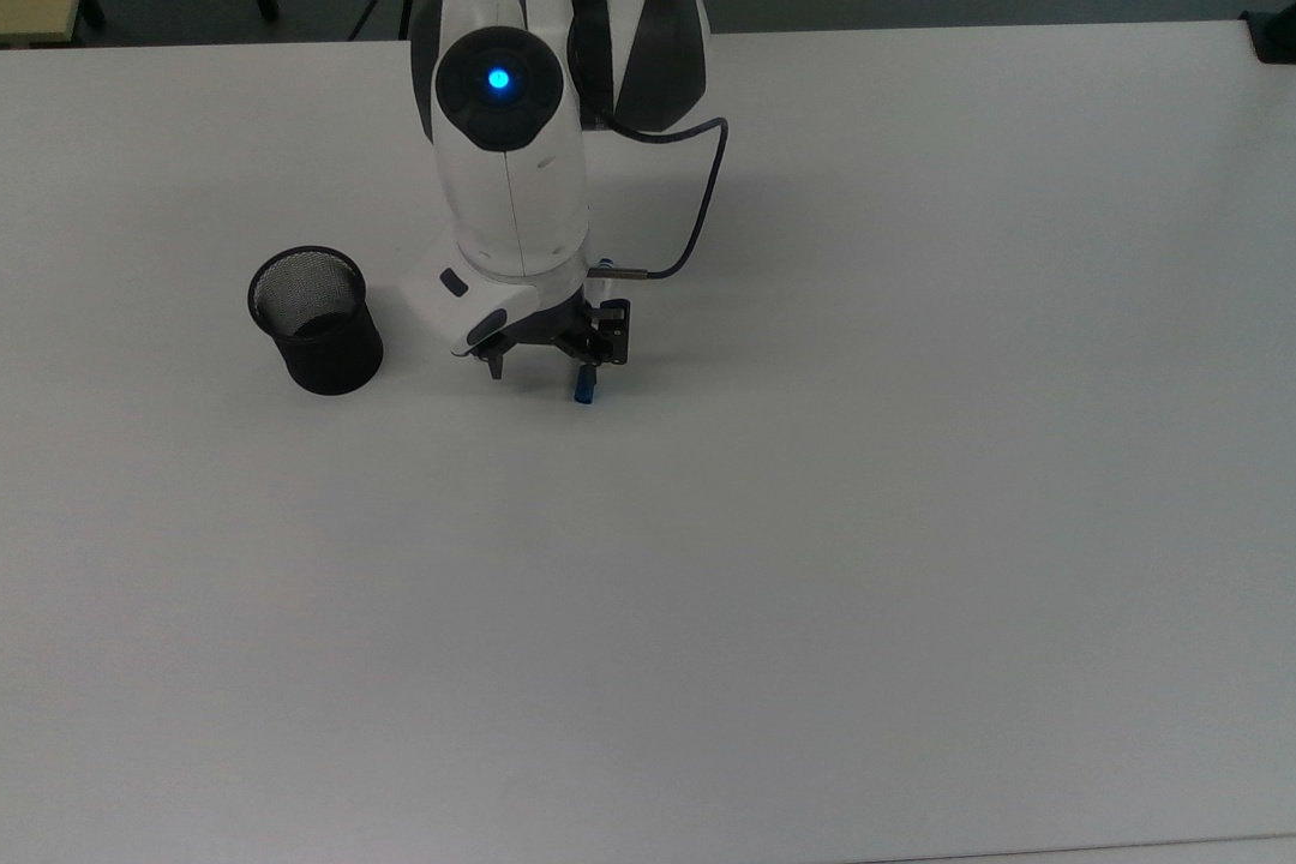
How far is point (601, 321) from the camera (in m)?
0.798
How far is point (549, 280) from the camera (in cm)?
68.0
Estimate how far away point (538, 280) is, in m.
0.675
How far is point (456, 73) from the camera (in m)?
0.568
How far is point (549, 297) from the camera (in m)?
0.700
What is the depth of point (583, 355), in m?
0.825
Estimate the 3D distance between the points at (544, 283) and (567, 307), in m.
0.064
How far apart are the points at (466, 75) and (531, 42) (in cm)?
4.0
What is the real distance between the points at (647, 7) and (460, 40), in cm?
12.0
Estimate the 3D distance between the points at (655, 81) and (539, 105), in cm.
10.6
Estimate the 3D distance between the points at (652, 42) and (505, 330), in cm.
22.7
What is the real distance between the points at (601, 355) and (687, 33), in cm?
28.1
